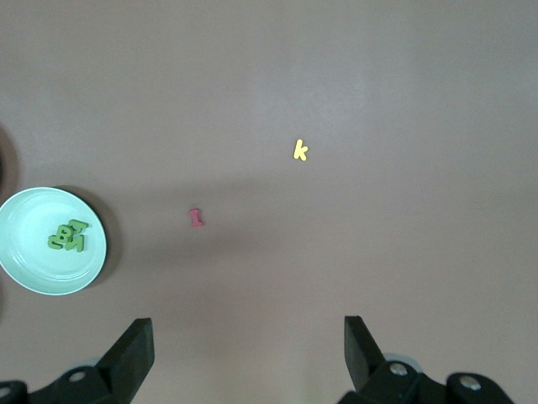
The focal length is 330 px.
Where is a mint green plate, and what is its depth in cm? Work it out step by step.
Location: (32, 215)
Endpoints: (53, 188), (53, 295)
Apparent size = 295 - 188 = 107 px
Actual size ≈ 19.6 cm
Depth = focal length × actual size / apparent size = 330 × 19.6 / 107 = 60.4 cm
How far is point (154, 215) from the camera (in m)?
0.589
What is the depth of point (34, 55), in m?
0.537
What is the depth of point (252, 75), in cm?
54.7
